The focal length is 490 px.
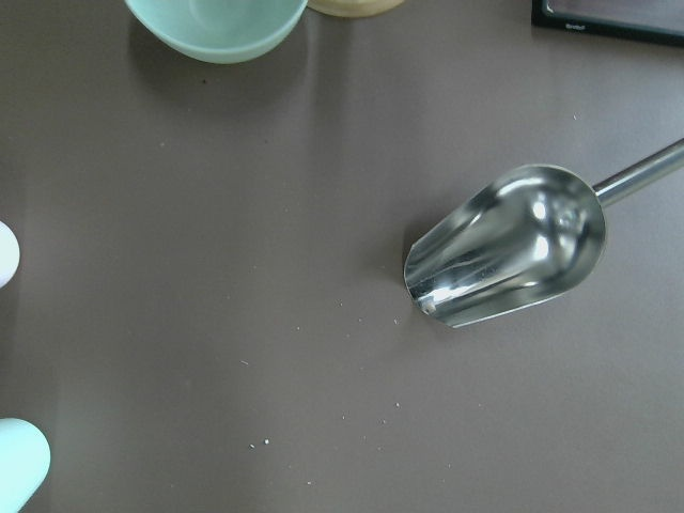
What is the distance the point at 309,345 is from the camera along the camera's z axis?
14.93 inches

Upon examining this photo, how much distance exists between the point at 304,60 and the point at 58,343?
11.16 inches

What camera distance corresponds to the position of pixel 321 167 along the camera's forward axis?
38.8cm

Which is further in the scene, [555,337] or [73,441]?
[555,337]

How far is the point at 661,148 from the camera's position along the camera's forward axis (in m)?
0.419

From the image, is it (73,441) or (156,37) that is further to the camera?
(156,37)

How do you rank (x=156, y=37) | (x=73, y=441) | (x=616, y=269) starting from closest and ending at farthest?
1. (x=73, y=441)
2. (x=156, y=37)
3. (x=616, y=269)

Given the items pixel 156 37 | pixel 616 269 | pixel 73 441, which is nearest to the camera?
pixel 73 441

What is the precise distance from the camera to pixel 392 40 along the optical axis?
0.401m

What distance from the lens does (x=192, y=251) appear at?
0.374 m

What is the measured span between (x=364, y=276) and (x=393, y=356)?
2.62 inches

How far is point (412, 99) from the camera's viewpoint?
39.9 centimetres

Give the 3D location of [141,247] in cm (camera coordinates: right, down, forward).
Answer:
(-15.1, -0.6, 37.0)

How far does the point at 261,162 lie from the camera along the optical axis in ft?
1.259

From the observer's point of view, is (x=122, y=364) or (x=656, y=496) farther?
(x=656, y=496)

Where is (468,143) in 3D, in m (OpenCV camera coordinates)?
(0.102, -0.091, 0.402)

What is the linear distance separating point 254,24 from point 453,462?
0.371m

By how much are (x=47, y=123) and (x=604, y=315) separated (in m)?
0.462

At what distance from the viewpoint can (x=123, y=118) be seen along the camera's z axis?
0.375 metres

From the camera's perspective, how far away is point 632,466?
401mm

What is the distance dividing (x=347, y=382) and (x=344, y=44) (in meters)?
0.267

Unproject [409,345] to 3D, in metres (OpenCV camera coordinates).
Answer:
(0.052, 0.071, 0.388)

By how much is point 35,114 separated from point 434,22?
319 millimetres
